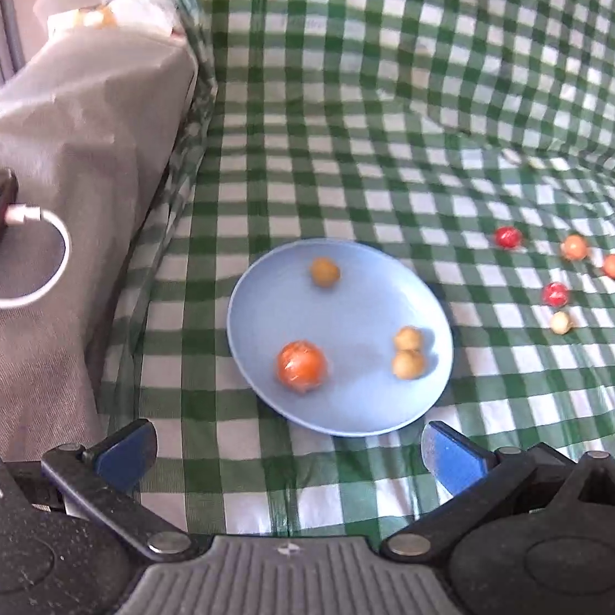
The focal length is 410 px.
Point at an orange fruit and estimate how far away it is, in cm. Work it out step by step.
Location: (300, 366)
Edges: (275, 376), (325, 356)
Apparent span = sqrt((325 - 275)^2 + (376 - 356)^2) = 54 px
Physical span ≈ 4.0 cm
Depth = focal length * physical span / apparent span = 410 * 4.0 / 54 = 30.4 cm
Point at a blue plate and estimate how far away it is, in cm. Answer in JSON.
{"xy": [358, 420], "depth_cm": 30.8}
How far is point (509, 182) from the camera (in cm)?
54.2
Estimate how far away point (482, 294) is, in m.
0.42
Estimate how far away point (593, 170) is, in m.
0.61
